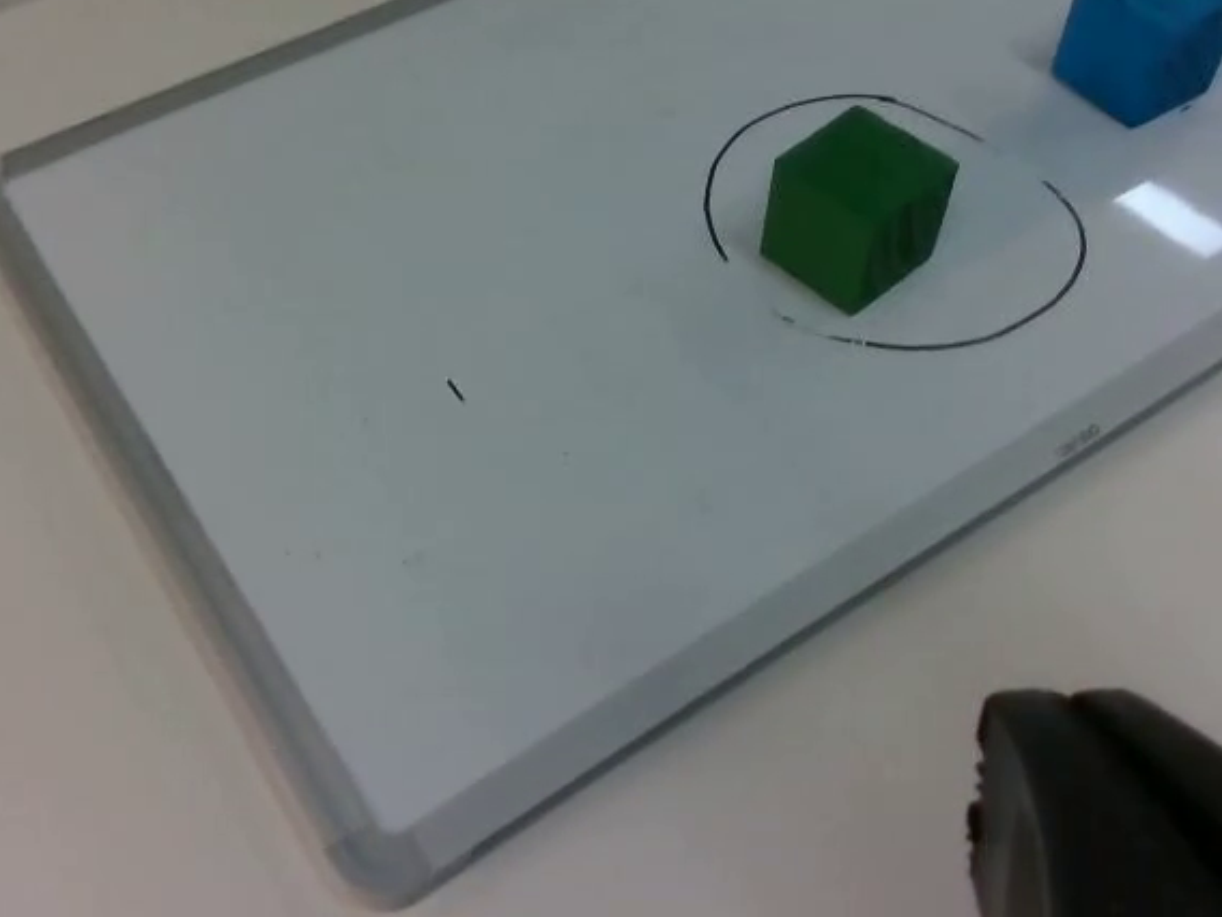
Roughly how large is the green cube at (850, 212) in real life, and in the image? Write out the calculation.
Actual size ≈ 6.7 cm
Edge pixels: (809, 285), (899, 129)
Size in pixels = √((899 - 809)² + (285 - 129)²) = 180 px
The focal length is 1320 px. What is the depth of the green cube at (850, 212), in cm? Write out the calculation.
Depth = focal length · actual size / size in pixels = 1320 · 6.7 / 180 = 49.1 cm
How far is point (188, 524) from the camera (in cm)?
47.1
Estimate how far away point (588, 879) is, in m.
0.39
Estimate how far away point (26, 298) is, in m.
0.55
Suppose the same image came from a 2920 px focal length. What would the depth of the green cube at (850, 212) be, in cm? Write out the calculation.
Depth = focal length · actual size / size in pixels = 2920 · 6.7 / 180 = 108.7 cm
